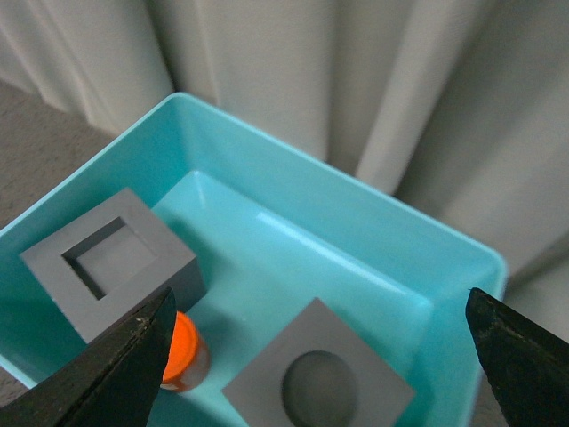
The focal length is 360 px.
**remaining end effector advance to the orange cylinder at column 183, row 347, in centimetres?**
The orange cylinder at column 183, row 347: 8.0 cm.

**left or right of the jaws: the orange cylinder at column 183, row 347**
That's left.

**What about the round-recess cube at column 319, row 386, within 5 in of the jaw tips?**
no

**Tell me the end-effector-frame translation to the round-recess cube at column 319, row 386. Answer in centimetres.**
Move the gripper 1.5 cm right, 14.4 cm down and 7.0 cm forward.

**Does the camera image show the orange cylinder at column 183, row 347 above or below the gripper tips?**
In the camera image, the orange cylinder at column 183, row 347 is below the gripper tips.

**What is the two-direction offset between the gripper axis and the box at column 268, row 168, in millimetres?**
Aligning the claw with the box at column 268, row 168 in gripper coordinates takes 25 mm left and 57 mm down.

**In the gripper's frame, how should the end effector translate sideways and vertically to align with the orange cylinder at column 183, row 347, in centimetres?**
To line the gripper up with the orange cylinder at column 183, row 347 in its own frame, it should move 7.4 cm left and 11.7 cm down.

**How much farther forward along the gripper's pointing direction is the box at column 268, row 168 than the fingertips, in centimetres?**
Roughly 23.4 cm.

